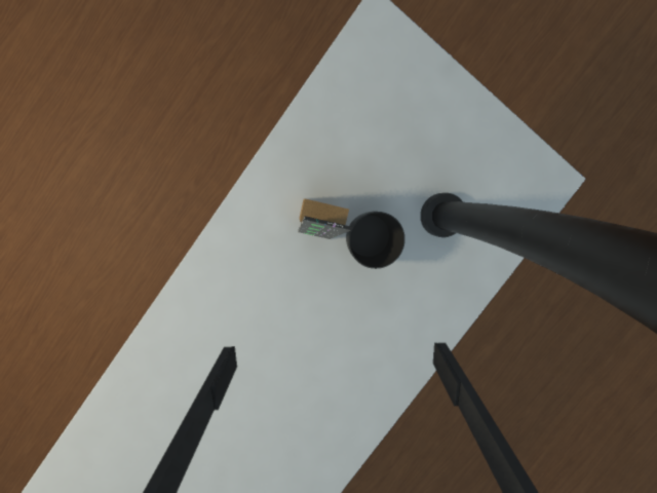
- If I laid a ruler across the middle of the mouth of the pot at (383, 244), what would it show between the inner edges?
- Approximately 10.0 cm
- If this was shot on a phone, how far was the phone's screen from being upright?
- Approximately 80 degrees
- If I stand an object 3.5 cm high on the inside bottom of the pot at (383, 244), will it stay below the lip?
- Yes
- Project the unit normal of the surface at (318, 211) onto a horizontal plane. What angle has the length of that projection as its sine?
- Approximately 0 degrees
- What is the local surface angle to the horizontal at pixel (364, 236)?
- Approximately 0 degrees
